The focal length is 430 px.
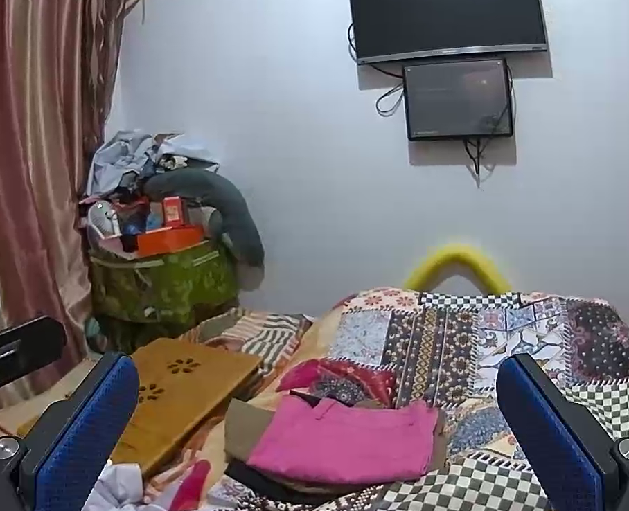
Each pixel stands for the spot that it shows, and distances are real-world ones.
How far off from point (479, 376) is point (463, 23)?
122.7 centimetres

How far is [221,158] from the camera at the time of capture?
1.935 meters

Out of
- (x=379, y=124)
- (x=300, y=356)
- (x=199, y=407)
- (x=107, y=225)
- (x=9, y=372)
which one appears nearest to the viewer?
(x=9, y=372)

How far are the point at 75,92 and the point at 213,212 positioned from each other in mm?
969

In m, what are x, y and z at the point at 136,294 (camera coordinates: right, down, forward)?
(-0.758, 0.170, 1.708)

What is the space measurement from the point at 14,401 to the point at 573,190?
2293 mm

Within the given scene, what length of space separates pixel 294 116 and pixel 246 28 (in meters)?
0.491

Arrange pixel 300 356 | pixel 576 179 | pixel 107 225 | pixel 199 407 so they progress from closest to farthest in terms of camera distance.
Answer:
pixel 199 407
pixel 300 356
pixel 576 179
pixel 107 225

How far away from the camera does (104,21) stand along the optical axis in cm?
182.1

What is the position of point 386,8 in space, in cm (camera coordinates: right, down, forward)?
(27.3, -92.7, 140.4)

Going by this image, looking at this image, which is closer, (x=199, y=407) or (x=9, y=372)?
(x=9, y=372)

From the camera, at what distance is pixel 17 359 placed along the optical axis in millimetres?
120

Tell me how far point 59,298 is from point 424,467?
1.676 m

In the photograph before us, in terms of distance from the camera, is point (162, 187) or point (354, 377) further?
point (162, 187)

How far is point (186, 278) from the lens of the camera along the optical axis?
1.661m

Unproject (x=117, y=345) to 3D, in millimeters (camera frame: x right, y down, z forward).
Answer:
(-954, 441, 1891)

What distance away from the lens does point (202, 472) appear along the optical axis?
0.559m

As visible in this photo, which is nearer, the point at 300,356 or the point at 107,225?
the point at 300,356

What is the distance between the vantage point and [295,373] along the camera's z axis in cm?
84.5

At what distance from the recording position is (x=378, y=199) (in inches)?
66.76

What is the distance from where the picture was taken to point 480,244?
1574 mm

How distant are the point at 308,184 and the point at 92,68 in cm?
128.3

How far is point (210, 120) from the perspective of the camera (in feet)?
6.268
